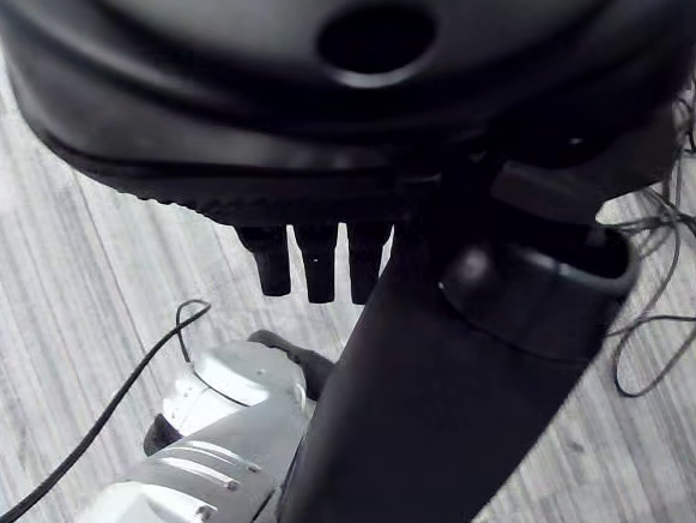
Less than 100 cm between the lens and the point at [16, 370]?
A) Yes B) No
A)
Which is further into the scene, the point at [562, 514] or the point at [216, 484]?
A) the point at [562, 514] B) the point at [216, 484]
A)
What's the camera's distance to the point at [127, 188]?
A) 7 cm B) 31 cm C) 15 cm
A)
